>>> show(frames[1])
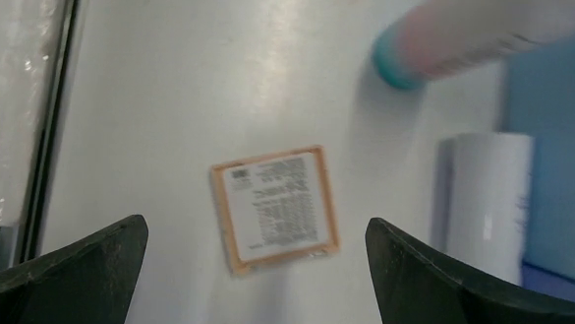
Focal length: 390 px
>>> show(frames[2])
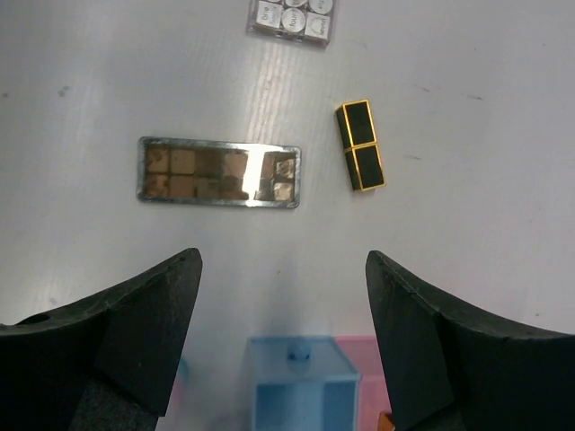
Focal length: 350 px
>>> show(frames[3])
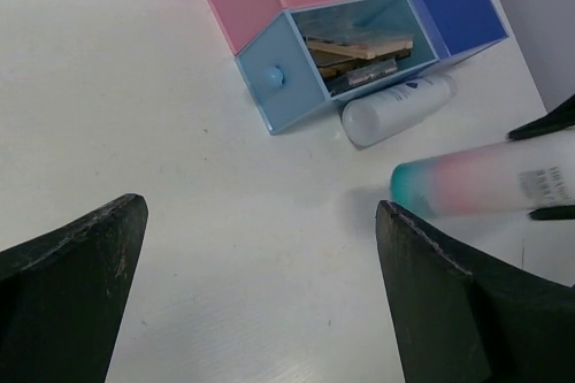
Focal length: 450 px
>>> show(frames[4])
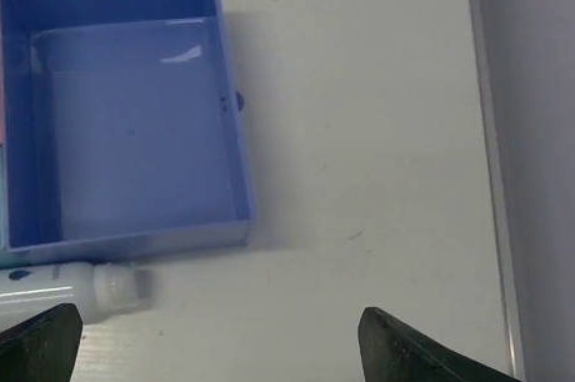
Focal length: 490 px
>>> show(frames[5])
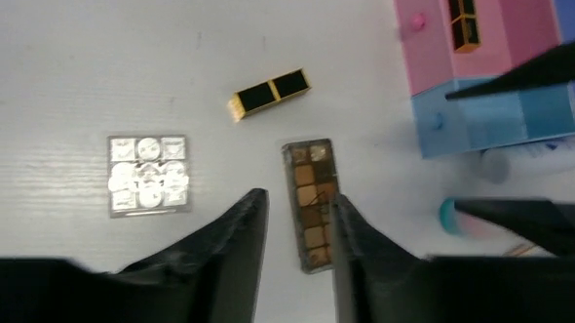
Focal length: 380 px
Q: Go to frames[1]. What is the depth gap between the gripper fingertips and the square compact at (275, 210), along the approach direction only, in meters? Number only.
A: 0.061
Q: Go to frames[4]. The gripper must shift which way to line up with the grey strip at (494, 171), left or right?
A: right
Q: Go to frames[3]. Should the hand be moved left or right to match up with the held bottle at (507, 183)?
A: right
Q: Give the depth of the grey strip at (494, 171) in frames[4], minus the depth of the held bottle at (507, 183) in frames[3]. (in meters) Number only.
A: 0.164
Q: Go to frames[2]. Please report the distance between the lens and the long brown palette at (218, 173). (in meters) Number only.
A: 0.289
